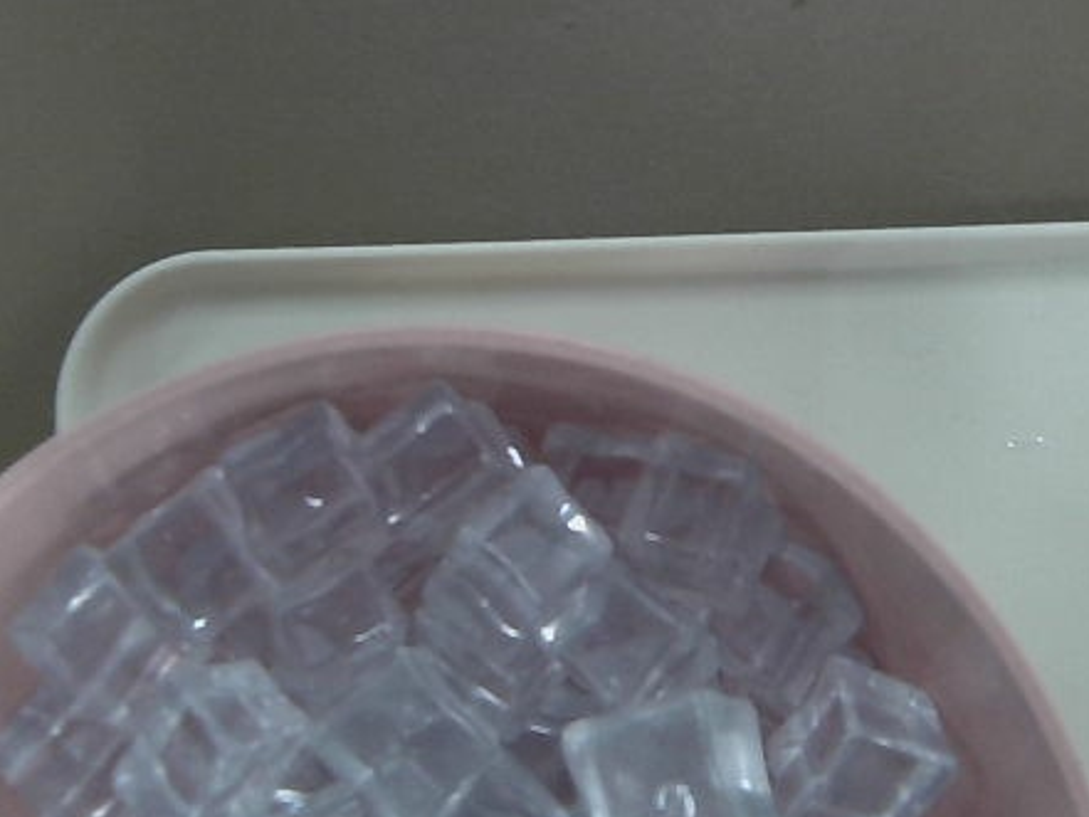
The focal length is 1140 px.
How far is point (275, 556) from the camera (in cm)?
19.7
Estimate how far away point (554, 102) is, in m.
0.271
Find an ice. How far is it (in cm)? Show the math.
Location: (670, 776)
Opposite edges: (589, 813), (764, 772)
Size in the image = sqrt((764 - 589)^2 + (813 - 772)^2) = 180 px
Physical size: about 2.5 cm
Depth = focal length * physical size / size in the image = 1140 * 2.5 / 180 = 15.8 cm
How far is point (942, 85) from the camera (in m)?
0.270
